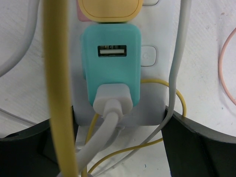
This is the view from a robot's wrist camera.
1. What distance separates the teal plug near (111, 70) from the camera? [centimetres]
Looks like 9.6 centimetres.
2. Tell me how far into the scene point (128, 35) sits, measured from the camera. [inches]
Looks like 3.5 inches.
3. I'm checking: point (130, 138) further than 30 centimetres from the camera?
nope
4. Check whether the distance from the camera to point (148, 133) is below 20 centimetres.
yep
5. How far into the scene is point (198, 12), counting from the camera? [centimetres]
That's 13.4 centimetres.
